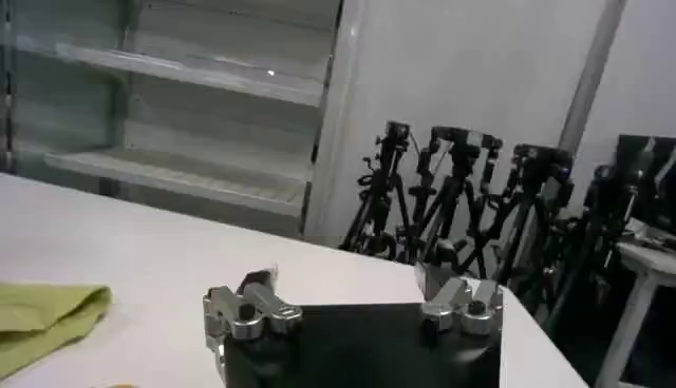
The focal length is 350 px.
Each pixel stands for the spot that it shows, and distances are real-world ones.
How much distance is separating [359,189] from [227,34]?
86.5 centimetres

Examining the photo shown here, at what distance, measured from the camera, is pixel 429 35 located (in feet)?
4.97

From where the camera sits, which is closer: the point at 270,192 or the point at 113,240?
the point at 113,240

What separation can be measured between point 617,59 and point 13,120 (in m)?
2.30

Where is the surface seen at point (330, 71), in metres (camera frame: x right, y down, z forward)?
(-0.034, -0.355, 0.956)

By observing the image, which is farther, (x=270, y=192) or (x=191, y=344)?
(x=270, y=192)

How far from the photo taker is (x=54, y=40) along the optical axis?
116.2 centimetres

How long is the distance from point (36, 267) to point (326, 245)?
127.9cm

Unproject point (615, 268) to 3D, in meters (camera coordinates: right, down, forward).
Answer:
(0.986, 0.245, 1.250)

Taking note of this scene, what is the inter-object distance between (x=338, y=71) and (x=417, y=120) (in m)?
0.43

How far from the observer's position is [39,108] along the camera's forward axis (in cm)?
115.0

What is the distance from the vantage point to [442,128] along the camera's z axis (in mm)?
1197

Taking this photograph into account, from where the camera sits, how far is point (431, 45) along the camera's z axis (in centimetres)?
152.6

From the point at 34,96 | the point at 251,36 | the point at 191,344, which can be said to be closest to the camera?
the point at 191,344

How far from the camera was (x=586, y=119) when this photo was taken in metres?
1.56

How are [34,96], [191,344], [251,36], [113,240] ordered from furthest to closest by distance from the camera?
[251,36]
[34,96]
[113,240]
[191,344]

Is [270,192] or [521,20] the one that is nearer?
[270,192]

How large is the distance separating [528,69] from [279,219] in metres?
1.29

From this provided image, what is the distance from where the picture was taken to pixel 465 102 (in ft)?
5.20

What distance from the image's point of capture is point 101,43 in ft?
4.59

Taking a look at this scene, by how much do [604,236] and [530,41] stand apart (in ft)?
2.92

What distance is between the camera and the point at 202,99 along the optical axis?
4.842 ft

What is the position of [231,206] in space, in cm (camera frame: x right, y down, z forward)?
(-48.4, 2.4, 153.2)
